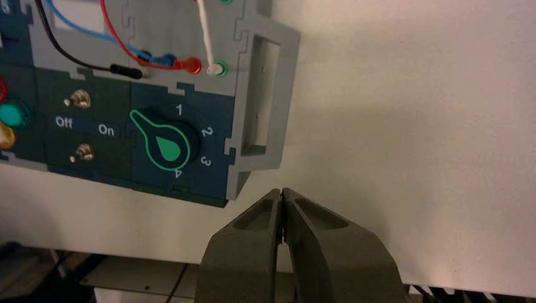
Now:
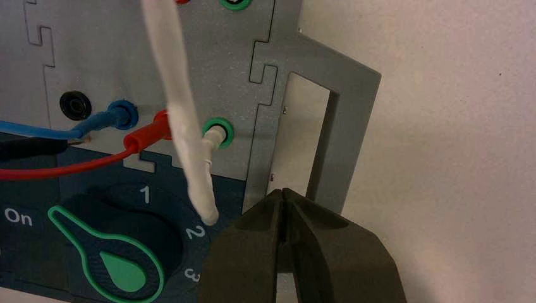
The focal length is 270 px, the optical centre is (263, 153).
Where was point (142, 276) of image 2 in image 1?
[178, 150]
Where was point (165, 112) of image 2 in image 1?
[191, 58]
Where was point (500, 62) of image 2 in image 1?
[401, 34]
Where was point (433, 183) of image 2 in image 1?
[369, 120]
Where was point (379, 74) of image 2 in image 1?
[299, 31]
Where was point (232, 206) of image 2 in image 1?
[228, 113]
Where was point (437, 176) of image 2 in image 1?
[371, 115]
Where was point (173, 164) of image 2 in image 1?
[195, 89]
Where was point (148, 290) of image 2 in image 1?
[180, 160]
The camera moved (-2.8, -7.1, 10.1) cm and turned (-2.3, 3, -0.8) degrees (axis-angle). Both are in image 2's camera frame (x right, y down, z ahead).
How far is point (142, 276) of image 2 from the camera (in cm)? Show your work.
In image 1: (178, 150)
Lens distortion: small
Without the rotation = (178, 150) rotated by (2.3, -3, 0.8) degrees = (162, 138)
Parallax in y = 138 - 276 = -138 px
Pixels from centre = 138 - 153 = -15 px
Depth = (focal length · move down - pixels from centre · move ahead) / parallax = (270 · (-7.1) - (-15) · 10.1) / (-138) = (-1917 - (-151.5)) / (-138) = -1765.5 / (-138) = 12.8 cm
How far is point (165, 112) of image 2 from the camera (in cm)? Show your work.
In image 1: (191, 58)
Lens distortion: small
Without the rotation = (191, 58) rotated by (2.3, -3, 0.8) degrees = (176, 43)
Parallax in y = 43 - 112 = -69 px
Pixels from centre = 43 - 153 = -110 px
Depth = (focal length · move down - pixels from centre · move ahead) / parallax = (270 · (-7.1) - (-110) · 10.1) / (-69) = (-1917 - (-1111)) / (-69) = -806 / (-69) = 11.7 cm
